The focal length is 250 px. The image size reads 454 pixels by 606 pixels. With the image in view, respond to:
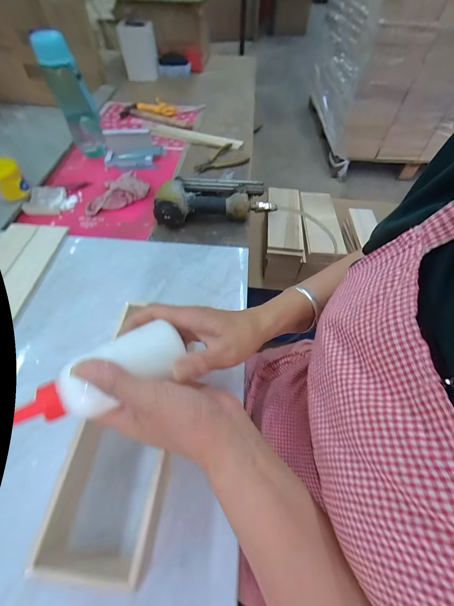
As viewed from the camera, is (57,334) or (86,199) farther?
(86,199)

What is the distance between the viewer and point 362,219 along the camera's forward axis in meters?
0.859

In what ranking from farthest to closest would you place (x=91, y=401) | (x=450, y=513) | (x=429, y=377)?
(x=91, y=401) > (x=429, y=377) > (x=450, y=513)

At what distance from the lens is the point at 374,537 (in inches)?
5.20

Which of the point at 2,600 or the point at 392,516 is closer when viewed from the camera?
the point at 392,516

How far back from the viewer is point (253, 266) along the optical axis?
2.448 feet

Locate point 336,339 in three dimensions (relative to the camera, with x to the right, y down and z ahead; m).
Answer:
(0.089, 0.030, 0.204)

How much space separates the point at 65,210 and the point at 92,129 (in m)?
0.284

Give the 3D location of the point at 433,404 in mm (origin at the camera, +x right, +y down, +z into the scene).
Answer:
(102, 50, 123)

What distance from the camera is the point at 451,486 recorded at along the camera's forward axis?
0.109 metres

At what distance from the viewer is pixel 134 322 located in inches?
9.74

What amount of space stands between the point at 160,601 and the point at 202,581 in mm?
43

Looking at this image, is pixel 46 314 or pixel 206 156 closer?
pixel 46 314

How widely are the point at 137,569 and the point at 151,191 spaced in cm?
65.9

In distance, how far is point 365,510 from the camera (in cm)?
13.8

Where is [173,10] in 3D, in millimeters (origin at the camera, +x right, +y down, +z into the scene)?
(-186, -1017, 872)

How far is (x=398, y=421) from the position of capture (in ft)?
0.450

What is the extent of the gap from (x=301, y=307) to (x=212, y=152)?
630 millimetres

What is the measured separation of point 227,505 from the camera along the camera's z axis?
0.175 meters

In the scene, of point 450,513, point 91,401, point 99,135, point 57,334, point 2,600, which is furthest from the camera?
point 99,135

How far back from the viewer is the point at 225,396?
0.715 ft

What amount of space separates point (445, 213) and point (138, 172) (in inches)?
26.23

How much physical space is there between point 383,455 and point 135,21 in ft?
4.709
